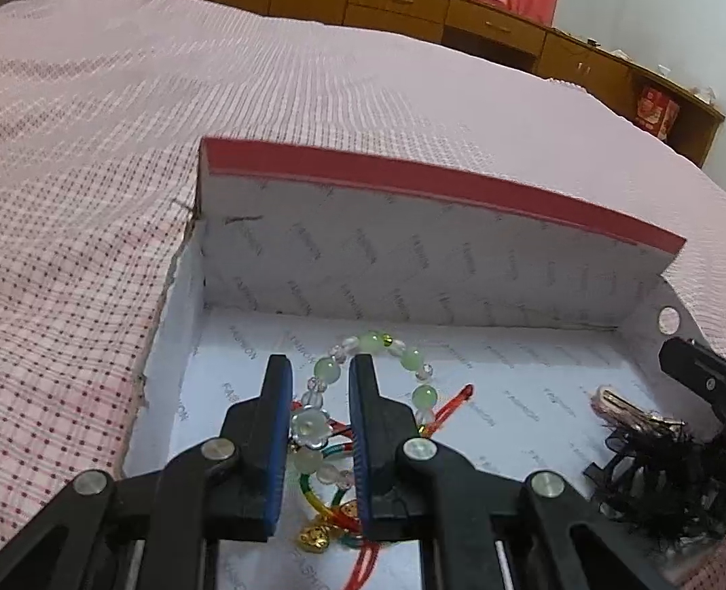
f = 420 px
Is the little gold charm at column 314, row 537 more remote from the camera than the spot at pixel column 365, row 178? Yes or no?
No

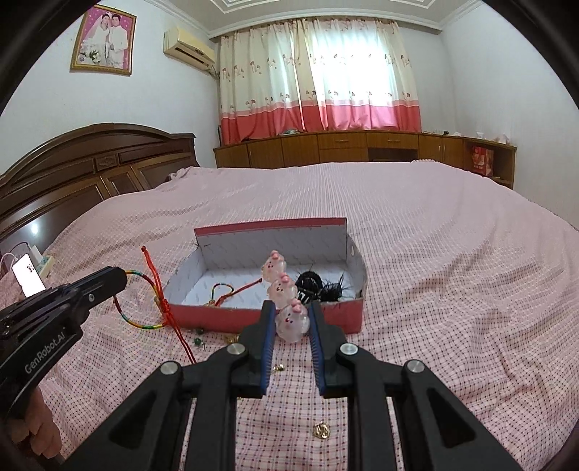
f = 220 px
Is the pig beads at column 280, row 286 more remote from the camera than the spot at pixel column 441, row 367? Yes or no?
No

